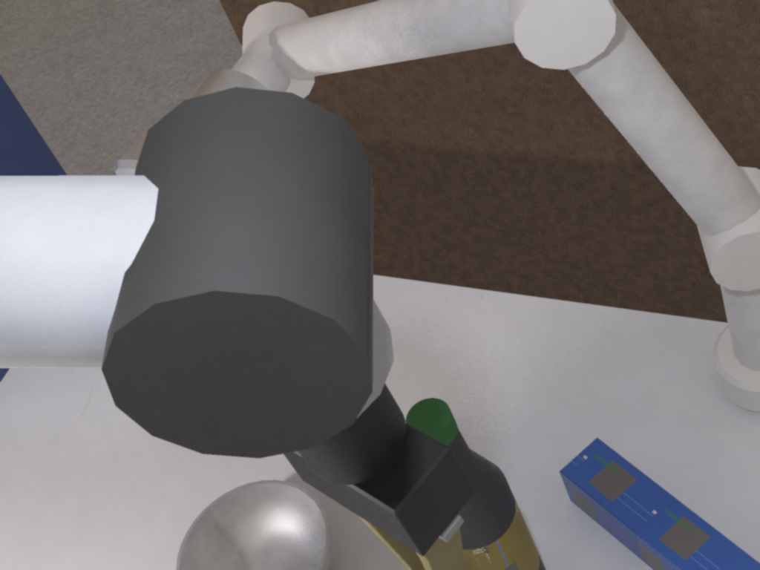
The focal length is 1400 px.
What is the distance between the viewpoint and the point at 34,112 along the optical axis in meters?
2.899

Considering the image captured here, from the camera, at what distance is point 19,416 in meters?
1.343

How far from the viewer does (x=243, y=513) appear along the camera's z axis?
1.155 meters

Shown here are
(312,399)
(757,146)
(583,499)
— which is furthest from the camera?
(757,146)

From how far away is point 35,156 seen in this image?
1.388m

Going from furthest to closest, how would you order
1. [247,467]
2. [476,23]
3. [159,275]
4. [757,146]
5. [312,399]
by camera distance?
[757,146] > [247,467] > [476,23] > [312,399] > [159,275]

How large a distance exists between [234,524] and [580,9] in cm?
55.2

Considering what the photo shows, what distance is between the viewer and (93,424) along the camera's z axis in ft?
4.285

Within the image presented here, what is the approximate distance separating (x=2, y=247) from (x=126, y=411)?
81mm

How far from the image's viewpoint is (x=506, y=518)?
3.126 feet

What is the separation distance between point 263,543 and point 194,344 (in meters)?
0.654

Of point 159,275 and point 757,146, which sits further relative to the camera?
point 757,146

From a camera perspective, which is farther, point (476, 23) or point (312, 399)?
point (476, 23)

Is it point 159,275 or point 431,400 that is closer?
point 159,275

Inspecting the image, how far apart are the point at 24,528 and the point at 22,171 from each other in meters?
0.355

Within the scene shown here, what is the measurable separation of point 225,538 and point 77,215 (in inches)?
25.44

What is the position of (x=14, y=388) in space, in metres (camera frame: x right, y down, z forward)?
(-0.359, 0.102, 1.371)

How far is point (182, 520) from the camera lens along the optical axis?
119.9cm

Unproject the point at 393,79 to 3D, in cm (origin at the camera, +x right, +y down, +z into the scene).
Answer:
(1.6, -24.2, 163.7)

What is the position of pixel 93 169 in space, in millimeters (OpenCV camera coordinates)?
(-555, -224, 2709)

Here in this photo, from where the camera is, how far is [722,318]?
1.741 m

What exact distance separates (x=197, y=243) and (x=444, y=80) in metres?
1.109

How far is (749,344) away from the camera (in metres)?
1.055
